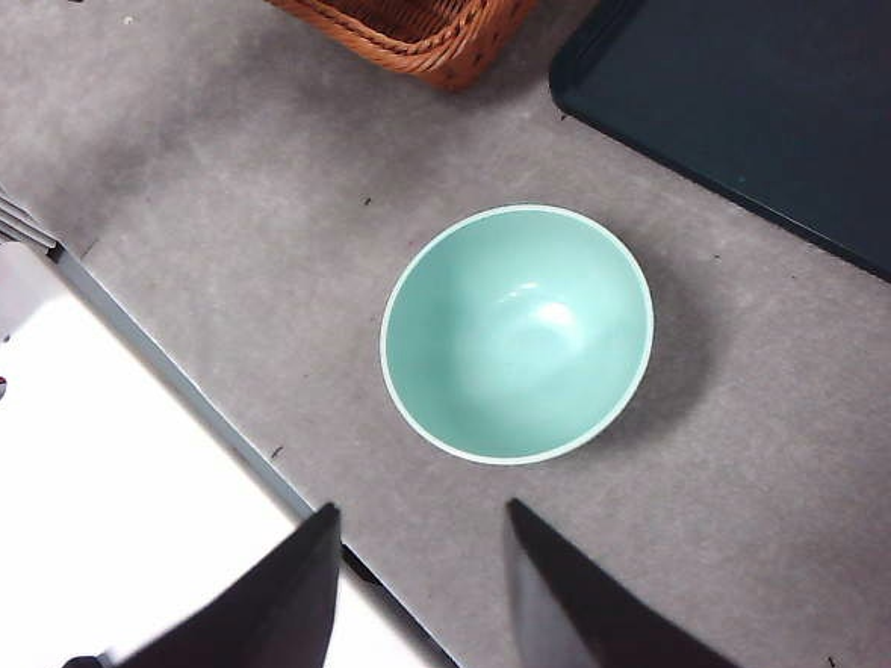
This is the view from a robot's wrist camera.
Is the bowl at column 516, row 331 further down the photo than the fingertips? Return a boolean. False.
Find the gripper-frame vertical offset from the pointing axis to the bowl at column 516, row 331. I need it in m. Down: 0.041 m.
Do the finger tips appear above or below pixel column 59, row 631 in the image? Above.
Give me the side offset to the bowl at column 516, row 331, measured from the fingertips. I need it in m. Right: 0.050 m.
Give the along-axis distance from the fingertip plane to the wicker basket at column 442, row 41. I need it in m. 0.280 m.
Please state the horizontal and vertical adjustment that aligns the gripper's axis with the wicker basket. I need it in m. Right: 0.012 m, up: 0.098 m.
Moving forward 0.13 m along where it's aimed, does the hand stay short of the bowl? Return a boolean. True
